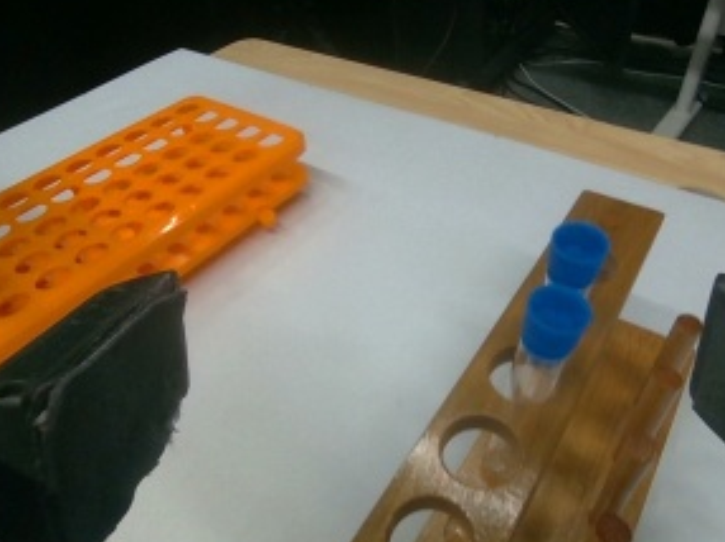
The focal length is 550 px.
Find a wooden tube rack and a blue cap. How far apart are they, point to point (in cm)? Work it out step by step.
Wooden tube rack: at (515, 523), depth ≈ 14.3 cm
Blue cap: at (558, 310), depth ≈ 14.7 cm
Offset in the image plane ≈ 5.7 cm
Depth offset = 14.7 − 14.3 = 0.4 cm
Total distance = √(offset in the image plane² + depth offset²) = √(5.7² + 0.4²) = 5.7 cm
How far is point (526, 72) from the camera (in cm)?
193.9
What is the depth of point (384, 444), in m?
0.254
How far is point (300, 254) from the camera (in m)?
0.354
